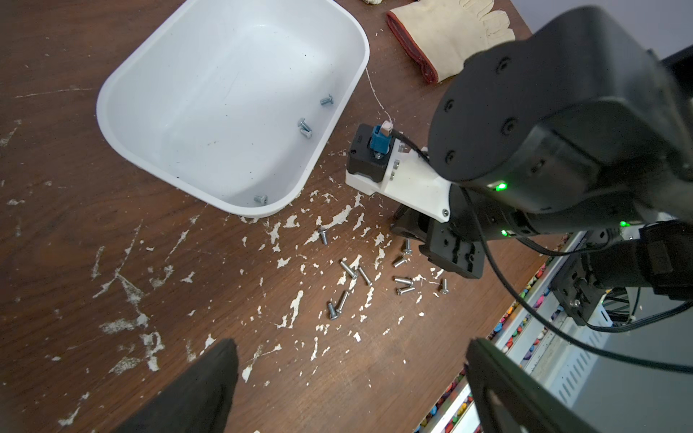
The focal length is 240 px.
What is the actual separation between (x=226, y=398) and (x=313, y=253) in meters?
0.18

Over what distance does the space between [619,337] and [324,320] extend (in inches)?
18.04

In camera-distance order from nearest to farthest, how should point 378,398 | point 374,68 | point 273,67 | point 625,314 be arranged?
point 378,398, point 273,67, point 374,68, point 625,314

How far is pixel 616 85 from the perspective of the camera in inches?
2.65

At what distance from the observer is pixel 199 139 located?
24.9cm

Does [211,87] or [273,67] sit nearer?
[211,87]

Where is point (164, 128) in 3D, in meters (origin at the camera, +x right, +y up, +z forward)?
(-0.183, 0.079, 0.240)

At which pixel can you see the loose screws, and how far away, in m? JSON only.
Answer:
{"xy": [348, 270], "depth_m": 0.265}

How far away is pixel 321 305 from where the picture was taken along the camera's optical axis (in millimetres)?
253

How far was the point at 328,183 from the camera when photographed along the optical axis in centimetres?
28.5

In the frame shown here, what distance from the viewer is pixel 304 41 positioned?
308mm

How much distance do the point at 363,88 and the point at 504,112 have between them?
276 mm

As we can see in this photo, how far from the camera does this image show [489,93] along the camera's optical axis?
0.10 metres

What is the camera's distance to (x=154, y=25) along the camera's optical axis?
265mm

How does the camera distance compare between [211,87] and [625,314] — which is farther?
[625,314]

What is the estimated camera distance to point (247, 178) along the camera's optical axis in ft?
0.84

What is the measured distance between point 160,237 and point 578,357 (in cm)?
53.0

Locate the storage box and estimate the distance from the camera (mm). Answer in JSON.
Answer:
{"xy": [348, 48], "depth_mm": 284}

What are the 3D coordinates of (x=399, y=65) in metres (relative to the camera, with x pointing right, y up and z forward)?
(0.074, 0.206, 0.361)
